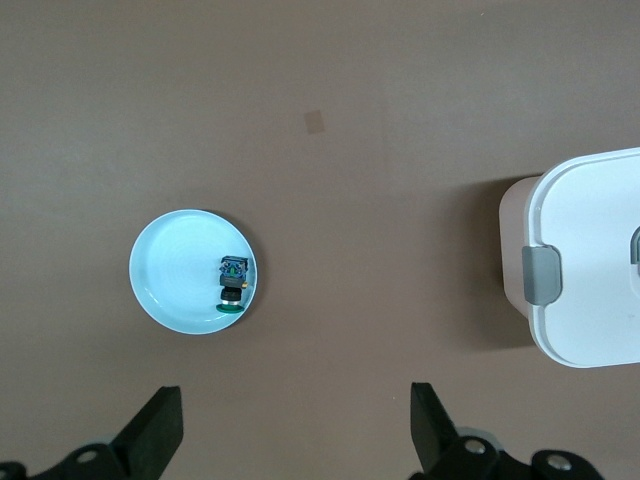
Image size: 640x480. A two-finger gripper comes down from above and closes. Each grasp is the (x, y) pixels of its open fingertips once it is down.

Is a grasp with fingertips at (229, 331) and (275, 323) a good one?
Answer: No

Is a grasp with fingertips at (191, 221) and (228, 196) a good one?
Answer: No

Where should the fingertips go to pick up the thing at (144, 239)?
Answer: [[218, 282], [260, 264]]

